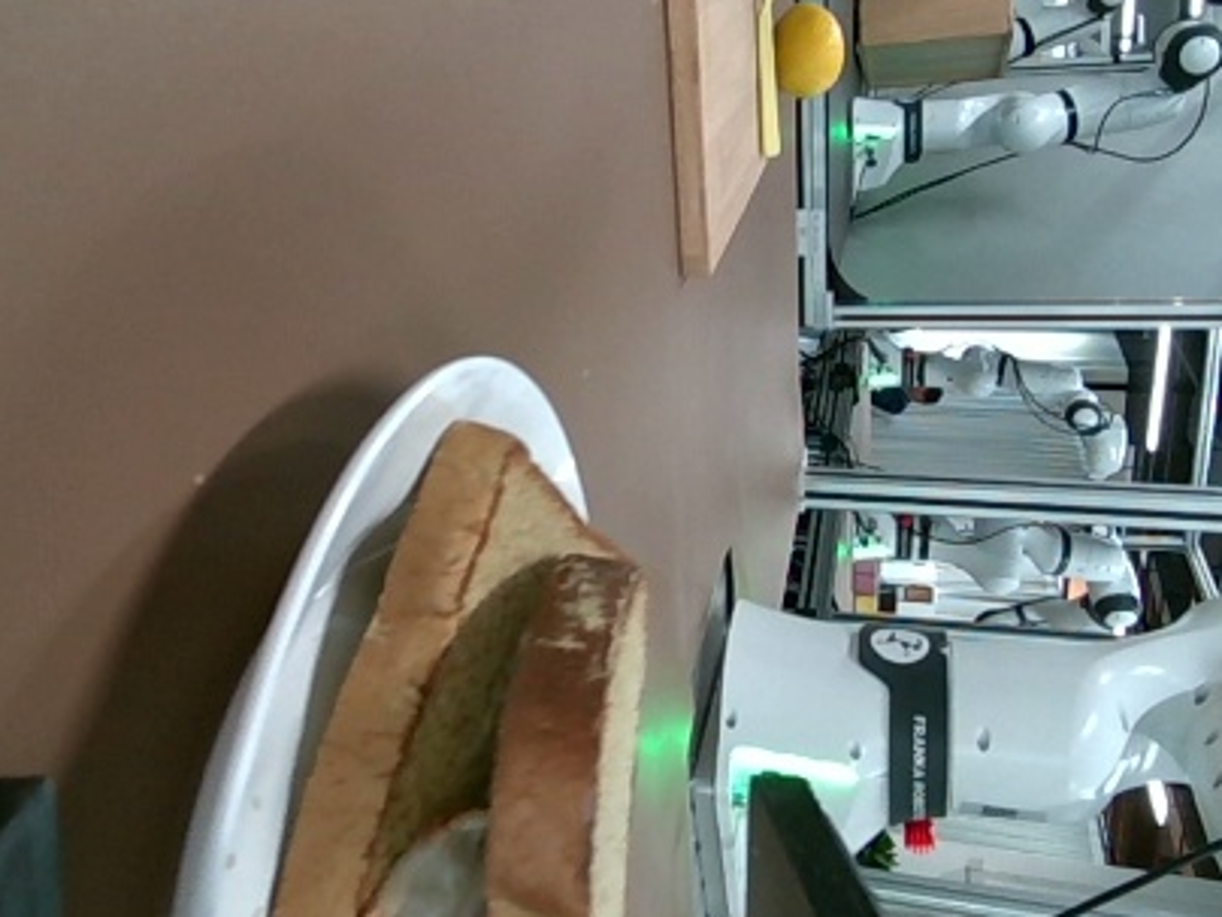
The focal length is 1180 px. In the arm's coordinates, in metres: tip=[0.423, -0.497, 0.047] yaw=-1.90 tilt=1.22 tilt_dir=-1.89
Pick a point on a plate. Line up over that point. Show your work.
Plate: at (210, 903)
Spot straight below the gripper: (228, 774)
Error right in the image ≈ 0.001 m
Error up in the image ≈ -0.022 m
Image right, in the arm's axes = (cos(yaw), sin(yaw)) = (cos(-1.90), sin(-1.90)) = (-0.323, -0.946)
Image up, in the arm's axes = (-sin(yaw), cos(yaw)) = (0.946, -0.323)
Move = error right × image right + error up × image up = 0.001 × (-0.323, -0.946) + (-0.022) × (0.946, -0.323) = (-0.021, 0.006) m
New position = tip + move = (0.423, -0.497) + (-0.021, 0.006) = (0.402, -0.491) m
Distance to move = √((-0.021)² + 0.006²) = 0.022 m
Lined up before the move (within 0.02 m)? 0.022 ≥ 0.02, so no
